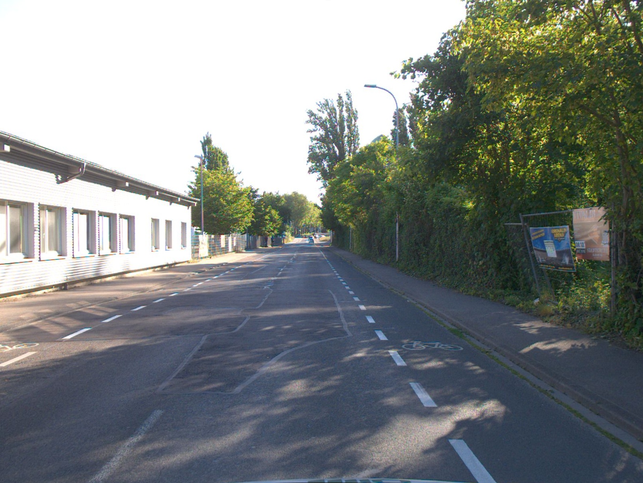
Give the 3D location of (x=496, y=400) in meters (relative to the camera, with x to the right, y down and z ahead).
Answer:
(1.75, 1.51, 6.49)

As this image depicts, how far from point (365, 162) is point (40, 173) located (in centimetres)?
3440

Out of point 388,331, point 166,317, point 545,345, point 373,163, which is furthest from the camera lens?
point 373,163

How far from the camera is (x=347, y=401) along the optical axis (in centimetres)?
642

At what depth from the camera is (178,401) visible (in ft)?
20.9

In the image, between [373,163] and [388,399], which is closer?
[388,399]

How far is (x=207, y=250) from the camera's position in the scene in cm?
4825

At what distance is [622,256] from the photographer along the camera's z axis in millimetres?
9762

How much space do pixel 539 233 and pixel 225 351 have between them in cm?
699

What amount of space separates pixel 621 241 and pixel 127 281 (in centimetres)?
1967

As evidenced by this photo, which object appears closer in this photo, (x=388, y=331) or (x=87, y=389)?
(x=87, y=389)

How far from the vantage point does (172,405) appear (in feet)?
20.5

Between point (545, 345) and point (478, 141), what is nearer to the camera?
point (545, 345)

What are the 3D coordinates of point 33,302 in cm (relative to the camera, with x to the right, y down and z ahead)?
(-732, 148, 1654)

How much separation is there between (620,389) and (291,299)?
10502mm

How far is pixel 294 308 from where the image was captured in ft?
47.1

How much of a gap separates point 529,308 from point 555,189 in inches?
130

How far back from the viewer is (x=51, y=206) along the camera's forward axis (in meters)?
18.6

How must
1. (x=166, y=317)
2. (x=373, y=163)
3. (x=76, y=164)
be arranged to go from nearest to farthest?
(x=166, y=317), (x=76, y=164), (x=373, y=163)

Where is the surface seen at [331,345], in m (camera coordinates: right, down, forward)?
(0.16, 1.49, 9.73)

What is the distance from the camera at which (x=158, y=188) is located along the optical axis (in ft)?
96.1

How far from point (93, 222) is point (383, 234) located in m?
21.5

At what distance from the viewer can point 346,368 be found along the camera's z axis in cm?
796
